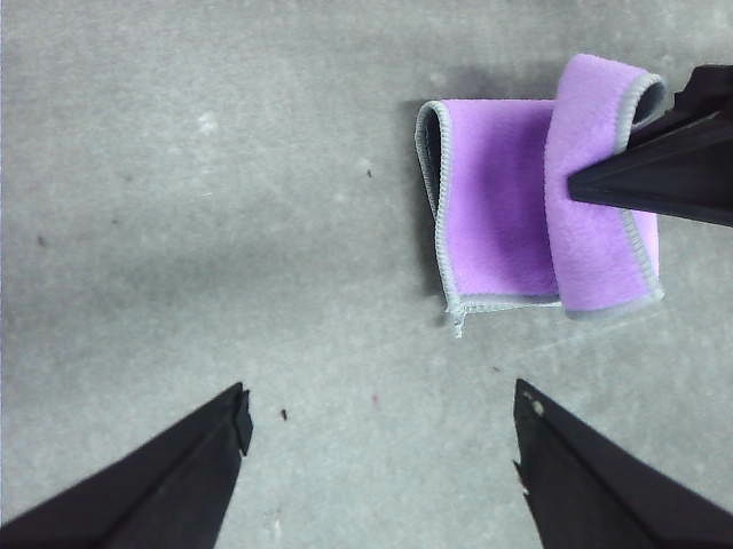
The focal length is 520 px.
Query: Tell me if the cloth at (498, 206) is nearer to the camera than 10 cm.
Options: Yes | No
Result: No
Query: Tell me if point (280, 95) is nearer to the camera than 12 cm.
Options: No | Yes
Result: No
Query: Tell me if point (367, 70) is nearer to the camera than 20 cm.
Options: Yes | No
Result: No
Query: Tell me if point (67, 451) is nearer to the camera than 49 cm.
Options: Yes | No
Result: Yes
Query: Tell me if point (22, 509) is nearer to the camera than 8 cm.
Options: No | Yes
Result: No
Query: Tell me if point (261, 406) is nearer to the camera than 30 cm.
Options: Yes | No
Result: Yes
